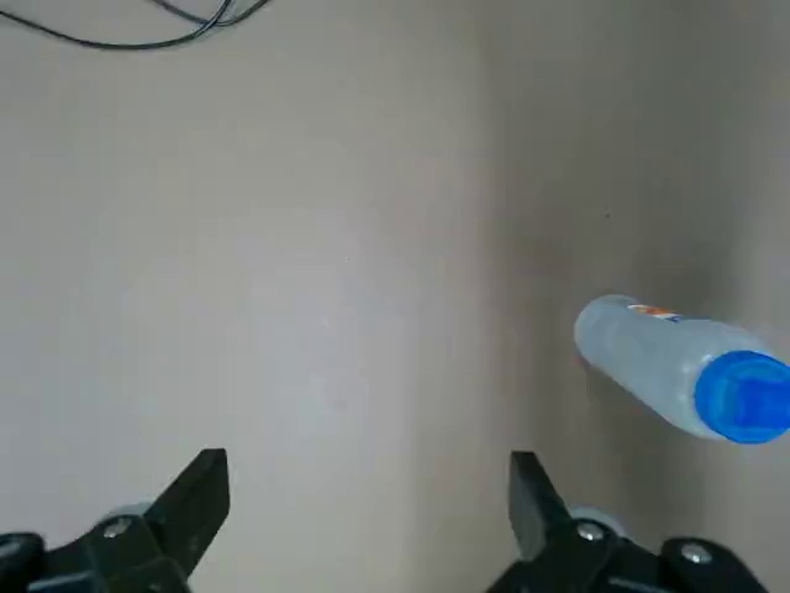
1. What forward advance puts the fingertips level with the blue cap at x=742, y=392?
0.163 m
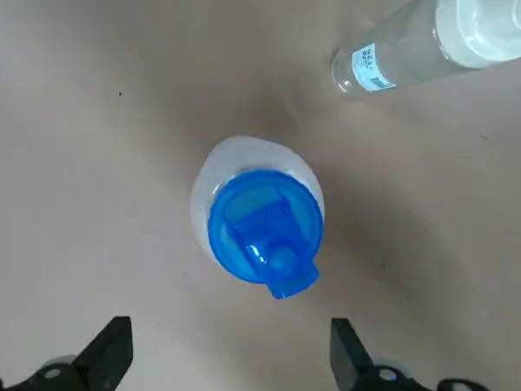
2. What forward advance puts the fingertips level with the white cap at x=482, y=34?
0.044 m
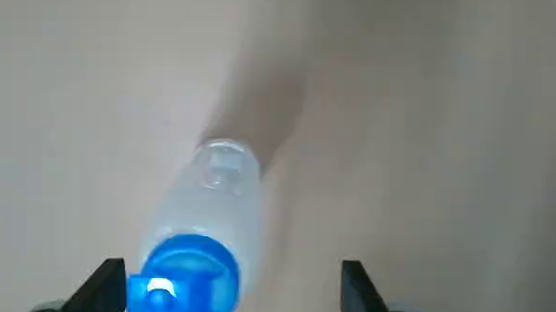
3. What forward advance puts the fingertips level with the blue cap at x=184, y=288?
0.053 m
